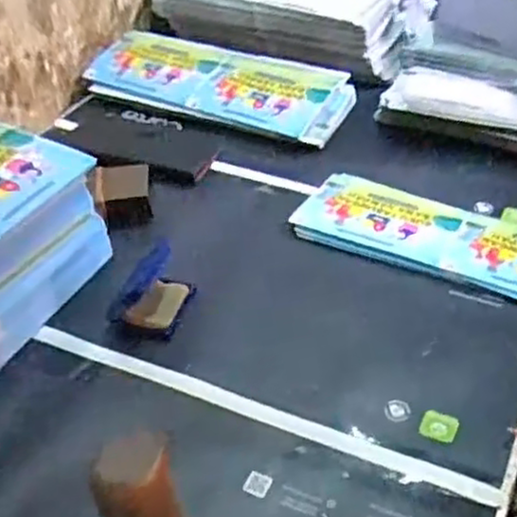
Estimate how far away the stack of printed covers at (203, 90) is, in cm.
91.8
